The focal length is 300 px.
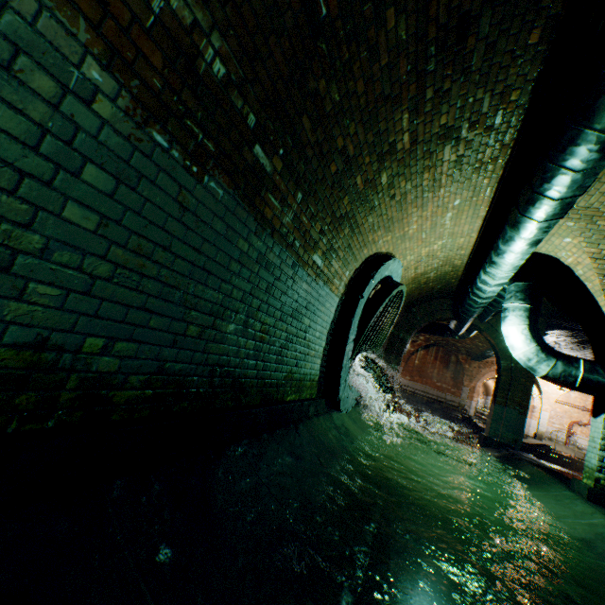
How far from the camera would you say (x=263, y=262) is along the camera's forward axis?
8.82ft

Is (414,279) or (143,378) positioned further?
(414,279)

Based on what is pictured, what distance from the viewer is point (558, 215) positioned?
12.2 ft

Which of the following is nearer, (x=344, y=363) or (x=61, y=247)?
(x=61, y=247)

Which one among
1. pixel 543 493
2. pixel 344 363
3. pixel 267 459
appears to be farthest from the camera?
pixel 543 493

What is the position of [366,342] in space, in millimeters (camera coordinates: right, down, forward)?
(1340, 844, 6352)

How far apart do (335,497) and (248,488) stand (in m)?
1.09

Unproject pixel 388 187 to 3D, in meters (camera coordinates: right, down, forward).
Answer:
(1.23, -1.63, 4.30)

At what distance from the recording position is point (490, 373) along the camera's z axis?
905 inches

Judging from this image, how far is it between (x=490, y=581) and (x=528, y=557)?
1235 mm

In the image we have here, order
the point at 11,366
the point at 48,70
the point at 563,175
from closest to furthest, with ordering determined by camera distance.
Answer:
the point at 48,70 → the point at 11,366 → the point at 563,175

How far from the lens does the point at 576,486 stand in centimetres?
554

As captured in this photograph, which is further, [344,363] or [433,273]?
[433,273]

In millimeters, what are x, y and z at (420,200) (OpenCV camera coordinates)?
(1956, -1689, 5027)

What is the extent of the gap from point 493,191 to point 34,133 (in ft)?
19.1

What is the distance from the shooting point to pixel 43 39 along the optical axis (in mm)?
1078

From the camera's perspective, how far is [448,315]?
1121 centimetres

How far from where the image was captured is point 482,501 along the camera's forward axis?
4887 millimetres

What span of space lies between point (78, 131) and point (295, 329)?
2.78 metres

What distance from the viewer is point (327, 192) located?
334 cm

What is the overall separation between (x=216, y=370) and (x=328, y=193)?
221cm

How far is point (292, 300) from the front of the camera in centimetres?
341

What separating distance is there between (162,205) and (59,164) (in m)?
0.50
